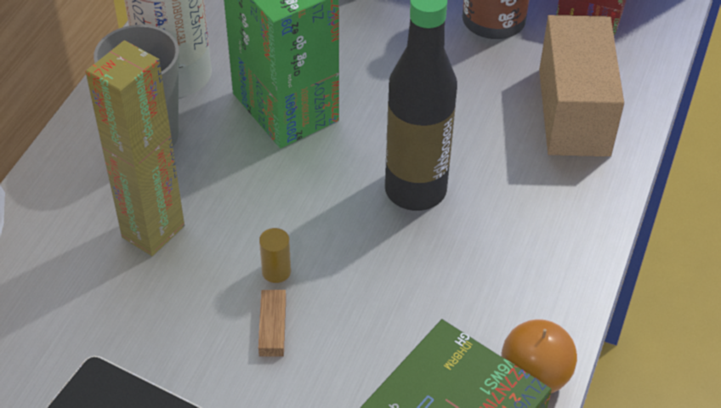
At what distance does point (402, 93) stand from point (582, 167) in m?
0.237

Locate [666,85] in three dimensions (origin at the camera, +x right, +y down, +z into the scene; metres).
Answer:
(0.316, -0.122, 1.267)

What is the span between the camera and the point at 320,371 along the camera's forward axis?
40.85 inches

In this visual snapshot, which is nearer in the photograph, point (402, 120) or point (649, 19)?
point (402, 120)

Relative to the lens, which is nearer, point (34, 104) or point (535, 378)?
point (535, 378)

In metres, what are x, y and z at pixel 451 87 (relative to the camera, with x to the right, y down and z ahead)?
(0.078, -0.100, 1.053)

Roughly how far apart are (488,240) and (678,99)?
27.9cm

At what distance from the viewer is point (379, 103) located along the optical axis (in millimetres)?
1245

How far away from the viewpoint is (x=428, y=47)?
1.016 m

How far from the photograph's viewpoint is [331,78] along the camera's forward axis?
117.6 cm

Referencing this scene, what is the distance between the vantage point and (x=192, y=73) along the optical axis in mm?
1232

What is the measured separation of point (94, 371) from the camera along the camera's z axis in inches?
40.38

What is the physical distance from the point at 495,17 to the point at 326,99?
0.720ft

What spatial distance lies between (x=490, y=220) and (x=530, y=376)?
0.744 feet

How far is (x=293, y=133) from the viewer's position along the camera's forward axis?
3.931 feet

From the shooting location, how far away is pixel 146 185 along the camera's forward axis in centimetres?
105.0

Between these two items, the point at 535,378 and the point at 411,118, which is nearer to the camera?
the point at 535,378
